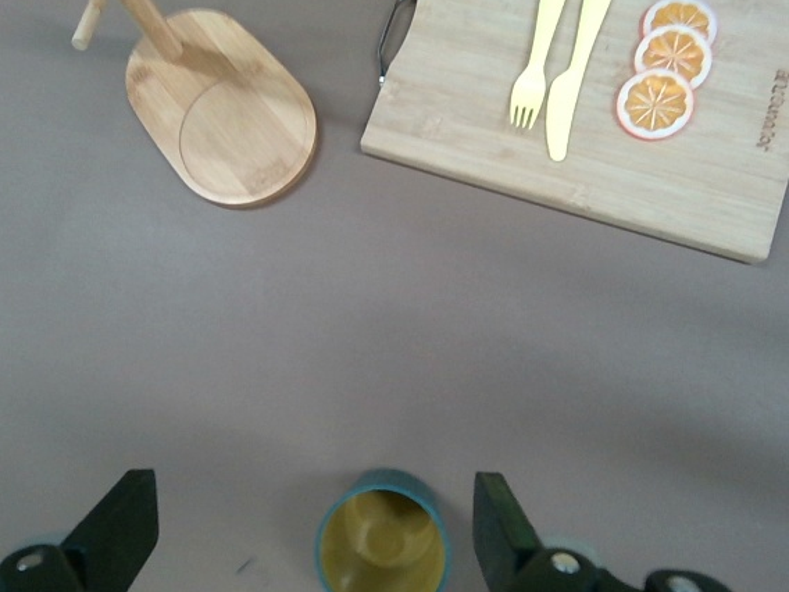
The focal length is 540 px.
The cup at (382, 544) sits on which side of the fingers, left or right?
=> Right
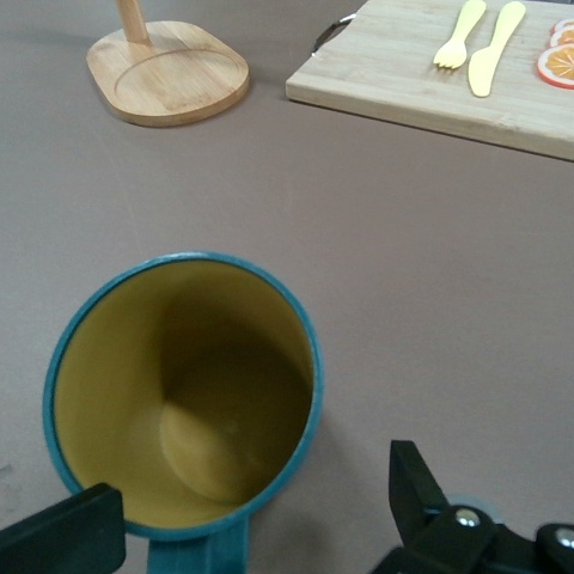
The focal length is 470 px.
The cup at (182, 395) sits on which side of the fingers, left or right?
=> Left
